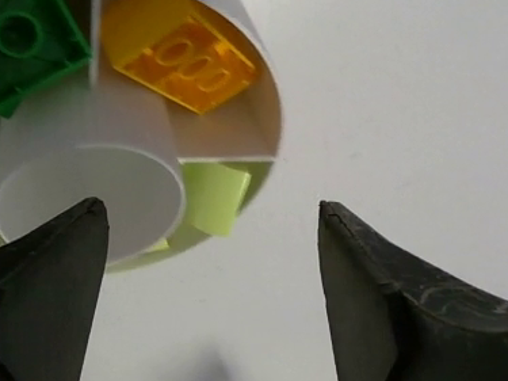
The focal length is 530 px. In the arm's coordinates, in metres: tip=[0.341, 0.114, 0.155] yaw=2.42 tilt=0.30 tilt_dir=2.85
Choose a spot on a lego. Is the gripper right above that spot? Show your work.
Lego: pixel (165, 39)
Spot straight below the gripper: (169, 85)
Offset right in the picture ≈ -0.001 m
Offset up in the picture ≈ 0.023 m
Picture right, in the arm's axes = (cos(yaw), sin(yaw)) = (cos(2.42), sin(2.42)) = (-0.751, 0.661)
Picture up, in the arm's axes = (-sin(yaw), cos(yaw)) = (-0.661, -0.751)
Move = offset right * picture right + offset up * picture up = -0.001 * (-0.751, 0.661) + 0.023 * (-0.661, -0.751) = (-0.014, -0.018) m
Target = tip + move = (0.341, 0.114) + (-0.014, -0.018) = (0.327, 0.096) m
Length of the move = sqrt((-0.014)^2 + (-0.018)^2) = 0.023 m
Lined up (within 0.02 m)? 0.023 >= 0.02, so no
